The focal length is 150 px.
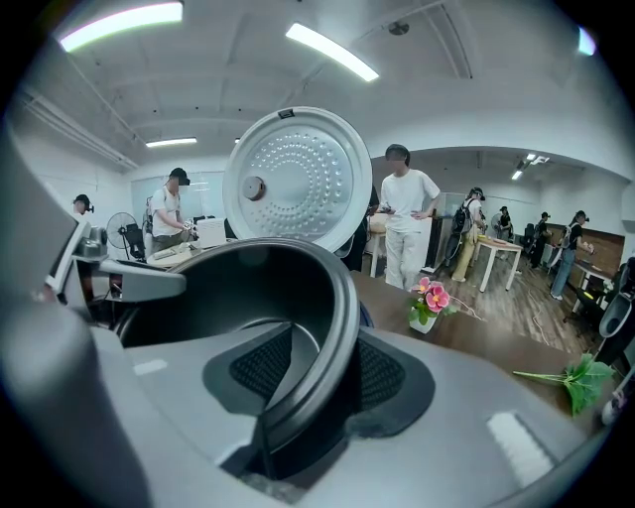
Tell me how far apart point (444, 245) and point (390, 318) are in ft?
9.055

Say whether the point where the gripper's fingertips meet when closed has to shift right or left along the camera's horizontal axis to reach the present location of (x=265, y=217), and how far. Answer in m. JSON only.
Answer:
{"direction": "left", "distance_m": 0.089}

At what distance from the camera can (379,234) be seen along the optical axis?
1.997 meters

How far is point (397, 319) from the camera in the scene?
393mm

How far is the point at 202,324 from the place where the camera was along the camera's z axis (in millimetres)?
141

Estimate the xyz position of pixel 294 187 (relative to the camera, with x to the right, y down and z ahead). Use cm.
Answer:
(-4.2, -10.5, 23.0)

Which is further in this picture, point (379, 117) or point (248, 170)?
point (379, 117)

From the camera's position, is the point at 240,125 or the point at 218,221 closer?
the point at 218,221

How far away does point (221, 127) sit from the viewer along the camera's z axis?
3.084 meters

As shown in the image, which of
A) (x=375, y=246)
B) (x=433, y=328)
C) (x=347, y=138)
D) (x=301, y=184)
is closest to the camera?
(x=347, y=138)

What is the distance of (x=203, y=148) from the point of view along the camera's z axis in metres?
3.387

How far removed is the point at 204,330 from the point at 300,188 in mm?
239

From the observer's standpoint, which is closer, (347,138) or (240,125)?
(347,138)

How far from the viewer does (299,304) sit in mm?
149

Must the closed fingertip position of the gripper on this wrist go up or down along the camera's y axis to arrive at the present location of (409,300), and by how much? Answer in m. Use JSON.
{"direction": "down", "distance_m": 0.120}

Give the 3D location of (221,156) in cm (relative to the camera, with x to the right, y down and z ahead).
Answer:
(-312.1, -304.2, 378.9)

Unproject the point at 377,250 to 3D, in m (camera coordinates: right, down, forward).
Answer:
(0.819, -0.018, 2.052)

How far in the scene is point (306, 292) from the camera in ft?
0.470

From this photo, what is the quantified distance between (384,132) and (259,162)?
331.3 cm

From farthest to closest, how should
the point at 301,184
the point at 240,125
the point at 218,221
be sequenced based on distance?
the point at 240,125, the point at 218,221, the point at 301,184

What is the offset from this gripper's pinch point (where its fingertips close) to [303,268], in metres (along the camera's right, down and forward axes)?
(-0.009, -0.037, 0.034)

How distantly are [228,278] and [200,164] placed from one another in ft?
18.522

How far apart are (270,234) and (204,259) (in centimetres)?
12.3

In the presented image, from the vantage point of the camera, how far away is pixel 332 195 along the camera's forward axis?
21.8 cm

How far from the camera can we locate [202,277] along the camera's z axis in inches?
5.81

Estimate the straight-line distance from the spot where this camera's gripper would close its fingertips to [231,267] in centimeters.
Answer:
11.1

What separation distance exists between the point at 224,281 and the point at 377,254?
213.2 cm
